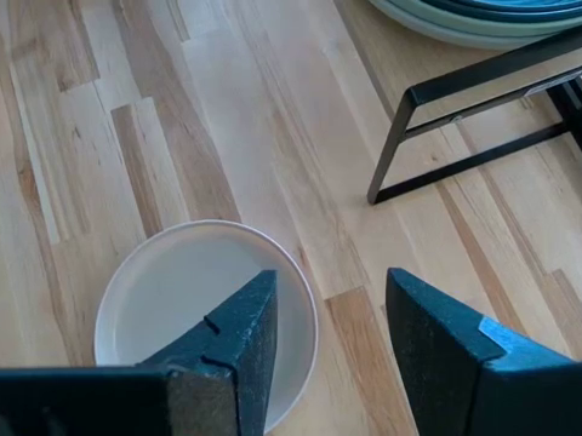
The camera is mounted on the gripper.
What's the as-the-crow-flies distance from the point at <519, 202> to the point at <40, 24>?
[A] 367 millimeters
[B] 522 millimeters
[B]
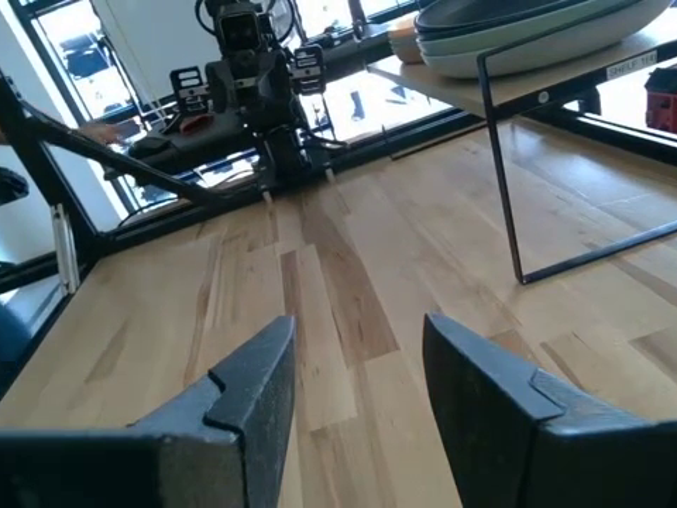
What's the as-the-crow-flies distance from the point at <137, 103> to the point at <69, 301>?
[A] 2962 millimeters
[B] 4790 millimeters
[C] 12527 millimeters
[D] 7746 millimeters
[A]
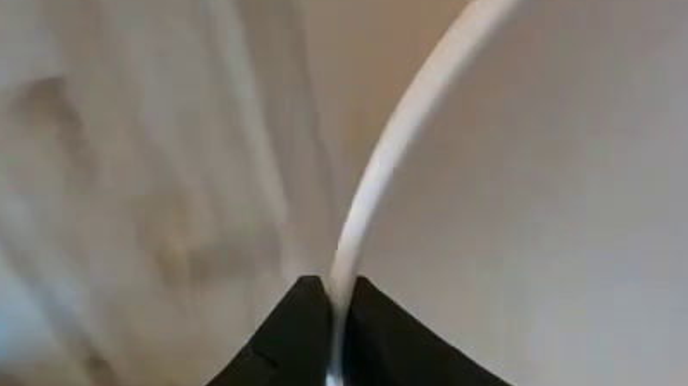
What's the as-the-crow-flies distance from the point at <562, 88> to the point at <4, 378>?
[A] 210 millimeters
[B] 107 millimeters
[A]
